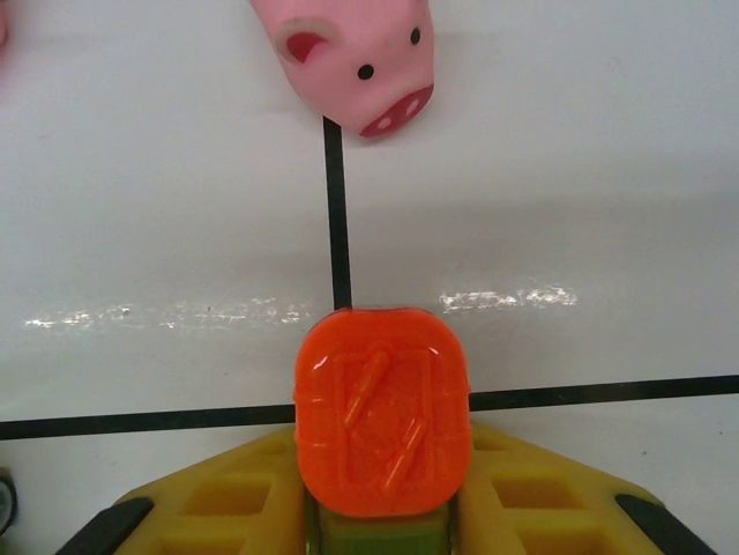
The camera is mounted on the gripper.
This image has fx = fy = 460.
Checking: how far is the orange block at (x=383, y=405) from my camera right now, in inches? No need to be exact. Maybe 3 in.
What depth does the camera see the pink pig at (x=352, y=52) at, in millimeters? About 80 mm from the camera.
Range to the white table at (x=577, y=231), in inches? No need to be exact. 4 in or so.
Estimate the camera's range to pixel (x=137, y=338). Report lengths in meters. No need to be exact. Looks like 0.10 m.
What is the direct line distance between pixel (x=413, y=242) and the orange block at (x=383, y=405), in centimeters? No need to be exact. The distance is about 4 cm.
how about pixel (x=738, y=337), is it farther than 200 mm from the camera No
